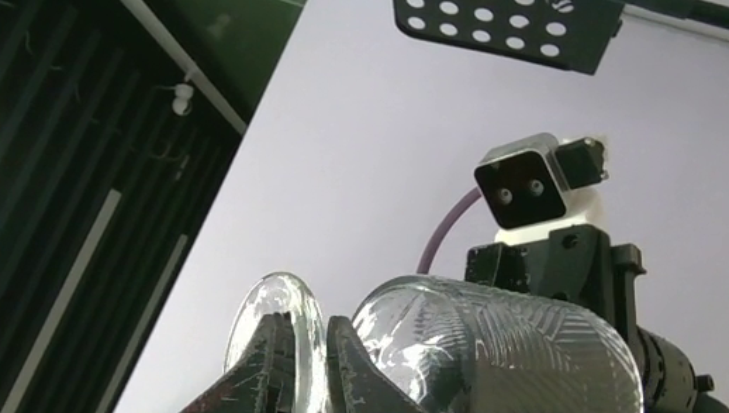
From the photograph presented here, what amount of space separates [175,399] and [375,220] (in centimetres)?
43.0

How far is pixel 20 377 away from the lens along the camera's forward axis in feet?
7.888

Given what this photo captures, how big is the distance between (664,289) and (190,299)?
71.9 centimetres

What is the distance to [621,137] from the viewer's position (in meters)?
0.940

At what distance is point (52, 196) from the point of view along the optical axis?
2266 mm

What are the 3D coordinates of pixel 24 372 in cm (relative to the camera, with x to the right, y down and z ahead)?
(-142.0, 69.2, 241.0)

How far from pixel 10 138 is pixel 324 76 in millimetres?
1377

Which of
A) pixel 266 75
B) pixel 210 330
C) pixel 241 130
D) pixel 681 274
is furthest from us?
pixel 241 130

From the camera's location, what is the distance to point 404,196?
38.07 inches

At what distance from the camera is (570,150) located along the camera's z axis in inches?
12.54

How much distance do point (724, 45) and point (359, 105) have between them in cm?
55.5

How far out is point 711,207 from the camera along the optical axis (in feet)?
2.948

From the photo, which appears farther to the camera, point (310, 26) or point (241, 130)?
point (241, 130)

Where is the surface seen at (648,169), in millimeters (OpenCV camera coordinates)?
(416, -52, 923)

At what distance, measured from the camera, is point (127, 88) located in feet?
7.661

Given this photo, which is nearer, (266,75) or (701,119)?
(701,119)

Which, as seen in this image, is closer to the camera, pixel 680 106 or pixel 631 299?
pixel 631 299

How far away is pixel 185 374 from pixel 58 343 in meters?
1.978

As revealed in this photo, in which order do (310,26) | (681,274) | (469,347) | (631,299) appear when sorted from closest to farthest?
(469,347), (631,299), (681,274), (310,26)

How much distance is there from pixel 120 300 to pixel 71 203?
2.514 ft

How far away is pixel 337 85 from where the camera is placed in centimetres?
102.7

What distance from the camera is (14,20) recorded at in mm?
1781

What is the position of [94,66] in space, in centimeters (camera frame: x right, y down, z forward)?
(-99.9, -51.4, 221.3)
